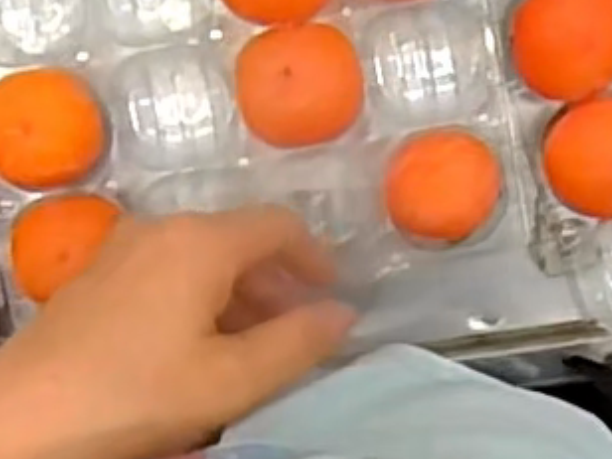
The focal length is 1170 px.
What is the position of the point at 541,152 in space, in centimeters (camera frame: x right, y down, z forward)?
(10.0, -3.3, 49.0)

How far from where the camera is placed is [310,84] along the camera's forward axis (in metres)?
0.48

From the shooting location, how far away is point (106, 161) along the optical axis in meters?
0.51

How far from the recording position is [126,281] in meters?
0.35

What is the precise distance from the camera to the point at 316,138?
1.600ft

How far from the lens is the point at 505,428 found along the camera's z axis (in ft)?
1.22

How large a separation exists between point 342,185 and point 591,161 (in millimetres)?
113

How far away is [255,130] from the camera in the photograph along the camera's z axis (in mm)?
493

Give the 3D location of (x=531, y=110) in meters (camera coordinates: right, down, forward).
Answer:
(0.095, -0.050, 0.486)

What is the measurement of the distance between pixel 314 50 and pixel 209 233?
0.446 ft

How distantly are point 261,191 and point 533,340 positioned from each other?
138 mm

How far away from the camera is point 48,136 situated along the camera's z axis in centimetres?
49.2

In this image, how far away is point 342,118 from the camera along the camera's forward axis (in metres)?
0.49

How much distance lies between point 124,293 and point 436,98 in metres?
0.21

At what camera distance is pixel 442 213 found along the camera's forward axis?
0.48 metres

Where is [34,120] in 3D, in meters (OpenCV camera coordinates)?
(-0.109, -0.044, 0.488)
